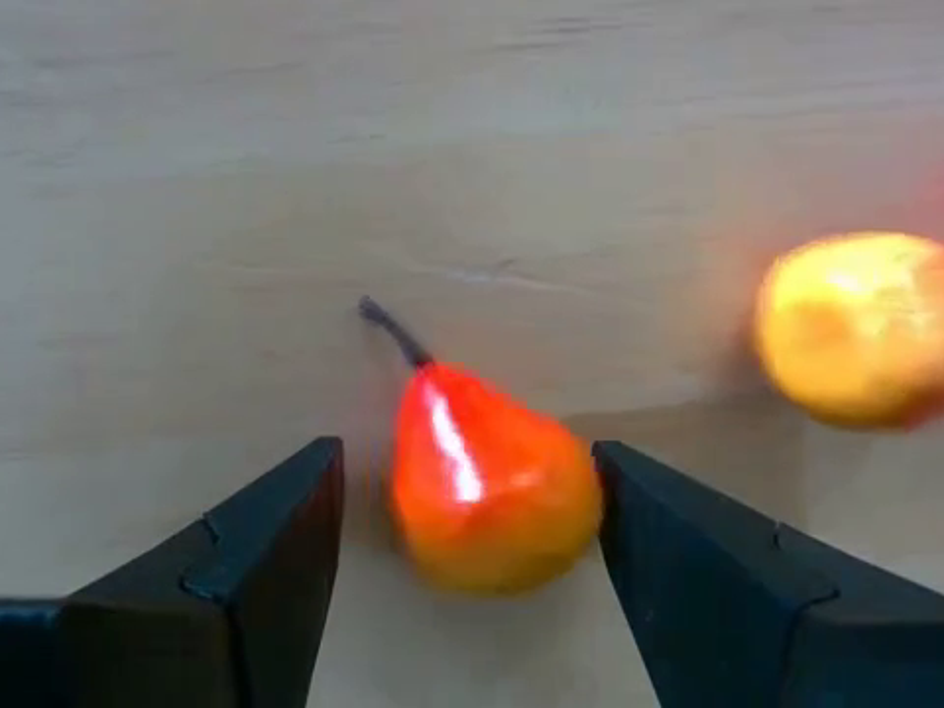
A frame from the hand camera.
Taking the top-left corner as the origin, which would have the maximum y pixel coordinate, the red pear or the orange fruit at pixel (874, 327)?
the red pear

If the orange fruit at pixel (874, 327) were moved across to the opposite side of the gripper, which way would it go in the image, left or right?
left

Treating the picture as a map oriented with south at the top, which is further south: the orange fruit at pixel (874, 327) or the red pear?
the orange fruit

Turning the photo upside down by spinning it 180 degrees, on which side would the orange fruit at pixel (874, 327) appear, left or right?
left

